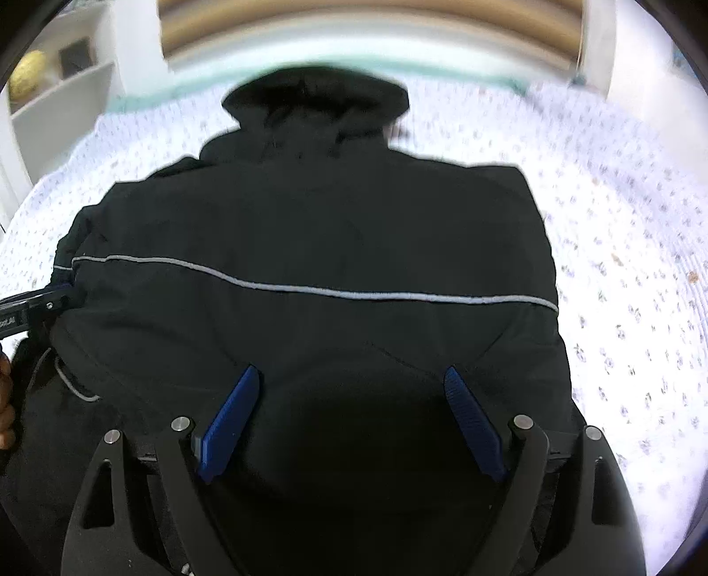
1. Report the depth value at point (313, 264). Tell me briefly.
Measured from the camera, point (313, 264) is 15.2 cm away.
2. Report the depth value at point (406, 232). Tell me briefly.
Measured from the camera, point (406, 232) is 15.9 cm away.
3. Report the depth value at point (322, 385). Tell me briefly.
Measured from the camera, point (322, 385) is 11.4 cm away.
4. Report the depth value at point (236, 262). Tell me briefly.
Measured from the camera, point (236, 262) is 15.4 cm away.
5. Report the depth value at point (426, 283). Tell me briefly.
Measured from the camera, point (426, 283) is 14.2 cm away.
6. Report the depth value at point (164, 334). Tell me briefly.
Measured from the camera, point (164, 334) is 12.9 cm away.
